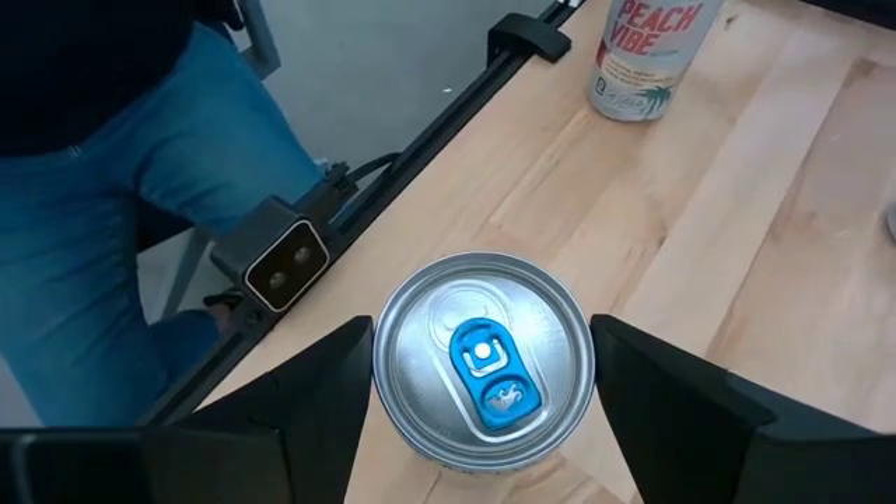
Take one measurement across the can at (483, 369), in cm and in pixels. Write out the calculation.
Actual size ≈ 5.0 cm
Edges: (483, 252), (483, 472)
Size in the image = 472 − 252 = 220 px
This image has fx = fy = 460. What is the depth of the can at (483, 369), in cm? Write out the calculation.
Depth = focal length × actual size / size in the image = 460 × 5.0 / 220 = 10.5 cm
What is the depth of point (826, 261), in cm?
25.9
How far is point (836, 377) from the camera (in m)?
0.229
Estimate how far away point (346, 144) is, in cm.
134.1
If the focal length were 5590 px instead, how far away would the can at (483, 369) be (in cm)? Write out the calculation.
Depth = focal length × actual size / size in the image = 5590 × 5.0 / 220 = 127.0 cm
